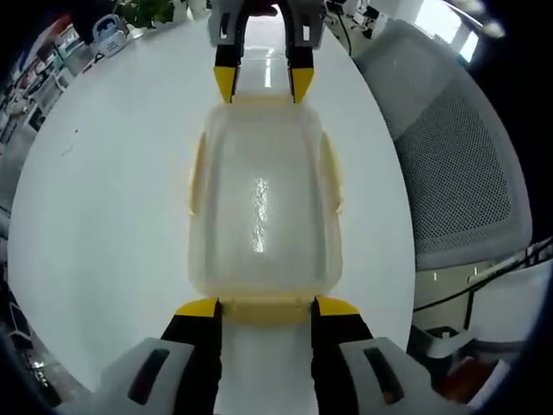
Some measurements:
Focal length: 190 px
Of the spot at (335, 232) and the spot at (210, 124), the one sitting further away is the spot at (210, 124).
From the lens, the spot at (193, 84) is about 232 millimetres away.
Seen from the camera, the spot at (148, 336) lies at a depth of 129 millimetres.
